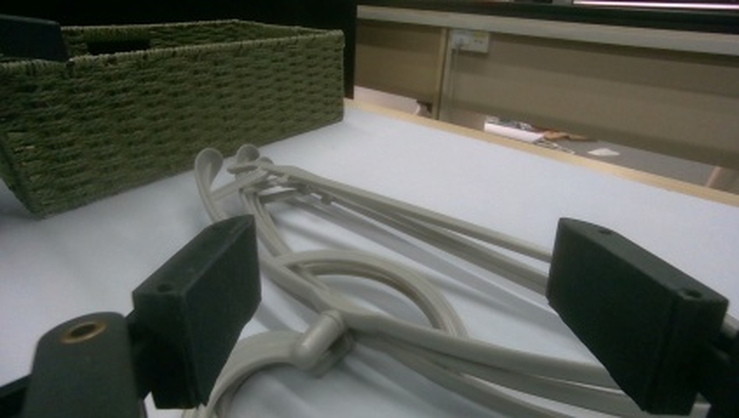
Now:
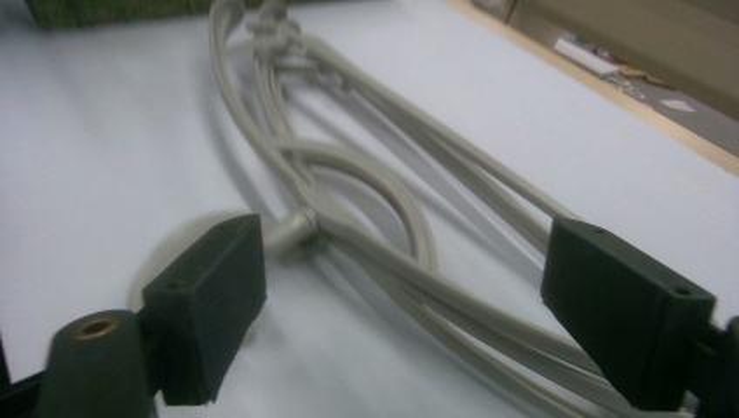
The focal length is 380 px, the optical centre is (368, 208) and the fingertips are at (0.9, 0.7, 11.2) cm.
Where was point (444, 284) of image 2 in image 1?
[475, 344]
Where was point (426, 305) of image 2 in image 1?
[463, 373]
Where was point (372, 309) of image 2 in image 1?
[416, 396]
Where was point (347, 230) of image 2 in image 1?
[374, 320]
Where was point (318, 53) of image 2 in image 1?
[295, 177]
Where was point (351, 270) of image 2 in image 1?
[383, 363]
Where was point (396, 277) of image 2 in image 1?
[429, 353]
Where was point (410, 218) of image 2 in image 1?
[427, 297]
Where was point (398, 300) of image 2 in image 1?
[437, 380]
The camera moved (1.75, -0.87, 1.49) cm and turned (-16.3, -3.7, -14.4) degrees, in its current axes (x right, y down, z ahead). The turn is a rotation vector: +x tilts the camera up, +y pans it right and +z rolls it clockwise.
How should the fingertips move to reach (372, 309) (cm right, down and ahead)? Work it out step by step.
In image 1: (416, 396)
Lens distortion: small
With the camera's turn undone = (416, 396) rotated by (16.3, 3.7, 14.4) degrees = (404, 285)
Shift in x = 404 - 372 = 32 px
Pixels from centre = 404 - 368 = 36 px
Depth = (focal length × move right - pixels from centre × move ahead) / shift = (380 × 1.75 - 36 × 1.49) / 32 = (665 - 53.64) / 32 = 611.36 / 32 = 19.1 cm
Right of the camera = (x - centre x) × depth / focal length = (372 - 368) × 19.1 / 380 = 0.2 cm
Down from the camera = (y - centre y) × depth / focal length = (309 - 208) × 19.1 / 380 = 5.1 cm
From the fingertips = (right, down, depth) - fingertips = (0.2, 5.1, 19.1) - (0.9, 0.7, 11.2) = (-0.7, 4.4, 7.9) cm
Between the fingers? no
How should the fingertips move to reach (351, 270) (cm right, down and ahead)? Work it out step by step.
In image 1: (383, 363)
Lens distortion: small
With the camera's turn undone = (383, 363) rotated by (16.3, 3.7, 14.4) degrees = (382, 250)
Shift in x = 382 - 351 = 31 px
Pixels from centre = 382 - 368 = 14 px
Depth = (focal length × move right - pixels from centre × move ahead) / shift = (380 × 1.75 - 14 × 1.49) / 31 = (665 - 20.86) / 31 = 644.14 / 31 = 20.8 cm
Right of the camera = (x - centre x) × depth / focal length = (351 - 368) × 20.8 / 380 = -0.9 cm
Down from the camera = (y - centre y) × depth / focal length = (270 - 208) × 20.8 / 380 = 3.4 cm
From the fingertips = (right, down, depth) - fingertips = (-0.9, 3.4, 20.8) - (0.9, 0.7, 11.2) = (-1.8, 2.7, 9.6) cm
Between the fingers? no
